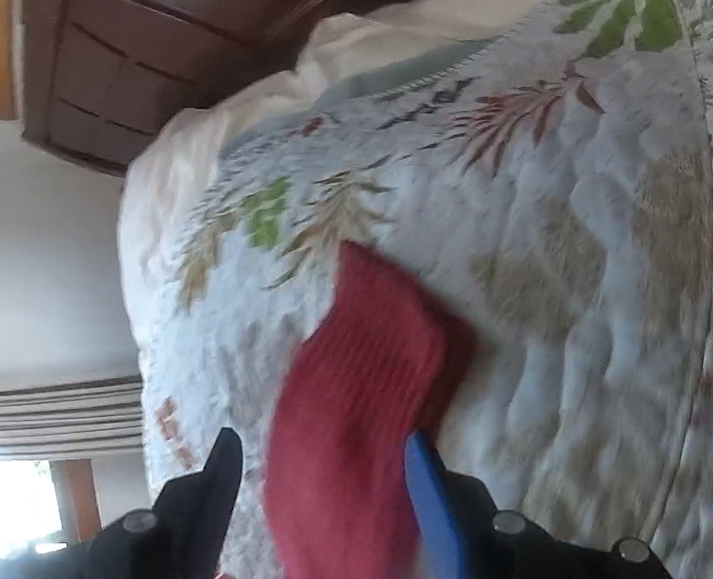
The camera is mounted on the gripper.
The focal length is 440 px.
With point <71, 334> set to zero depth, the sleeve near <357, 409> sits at -1394 mm.
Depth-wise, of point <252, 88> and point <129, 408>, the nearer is point <252, 88>.
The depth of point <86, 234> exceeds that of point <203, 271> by 1269 mm.
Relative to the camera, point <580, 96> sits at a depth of 144 mm.
